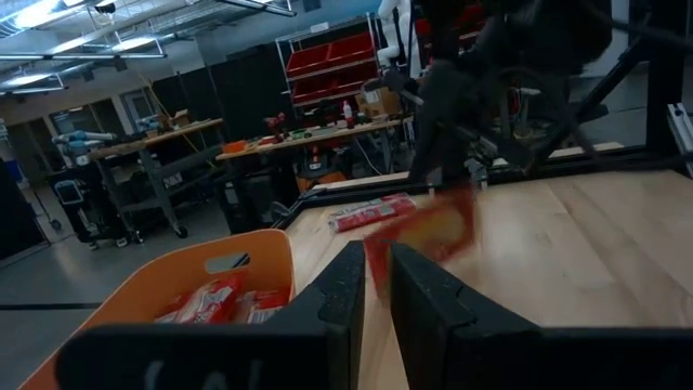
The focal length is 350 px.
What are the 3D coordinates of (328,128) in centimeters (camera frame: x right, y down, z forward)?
(-17.4, -58.8, 296.3)

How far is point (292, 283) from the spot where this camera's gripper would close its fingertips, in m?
0.328

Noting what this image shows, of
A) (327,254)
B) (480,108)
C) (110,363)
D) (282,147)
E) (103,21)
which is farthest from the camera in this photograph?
(103,21)

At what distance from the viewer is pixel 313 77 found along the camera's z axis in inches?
137.30

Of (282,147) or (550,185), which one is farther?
(282,147)

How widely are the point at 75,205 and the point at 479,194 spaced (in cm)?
423.2

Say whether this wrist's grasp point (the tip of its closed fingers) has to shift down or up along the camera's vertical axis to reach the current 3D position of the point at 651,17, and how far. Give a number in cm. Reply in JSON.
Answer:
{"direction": "up", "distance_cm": 29.9}

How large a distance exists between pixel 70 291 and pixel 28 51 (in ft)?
12.390

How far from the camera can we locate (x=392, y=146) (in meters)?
3.154

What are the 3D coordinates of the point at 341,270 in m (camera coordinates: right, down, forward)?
(-0.002, 0.017, 0.082)

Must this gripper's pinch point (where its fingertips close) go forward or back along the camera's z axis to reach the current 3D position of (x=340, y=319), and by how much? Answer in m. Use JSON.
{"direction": "back", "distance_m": 0.049}

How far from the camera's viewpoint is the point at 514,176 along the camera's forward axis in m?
0.707

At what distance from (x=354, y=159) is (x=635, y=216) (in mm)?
2675

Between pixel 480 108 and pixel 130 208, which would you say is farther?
pixel 130 208

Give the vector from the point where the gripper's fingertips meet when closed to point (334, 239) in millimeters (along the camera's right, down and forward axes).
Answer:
(-39, 61, 559)

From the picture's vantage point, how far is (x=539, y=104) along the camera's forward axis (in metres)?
2.819

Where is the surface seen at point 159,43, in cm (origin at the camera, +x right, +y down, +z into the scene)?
(-269.1, -218.9, 493.4)

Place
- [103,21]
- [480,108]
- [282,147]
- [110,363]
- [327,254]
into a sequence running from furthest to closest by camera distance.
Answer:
[103,21] → [282,147] → [327,254] → [480,108] → [110,363]

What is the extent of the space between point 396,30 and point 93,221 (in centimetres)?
352.0

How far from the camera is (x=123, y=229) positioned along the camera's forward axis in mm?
3629

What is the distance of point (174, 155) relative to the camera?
3809 mm

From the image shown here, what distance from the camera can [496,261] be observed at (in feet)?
1.570

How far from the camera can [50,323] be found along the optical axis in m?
2.473

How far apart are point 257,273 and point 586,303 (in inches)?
14.98

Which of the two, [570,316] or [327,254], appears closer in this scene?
[570,316]

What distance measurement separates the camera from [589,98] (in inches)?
26.53

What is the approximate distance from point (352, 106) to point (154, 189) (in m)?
2.119
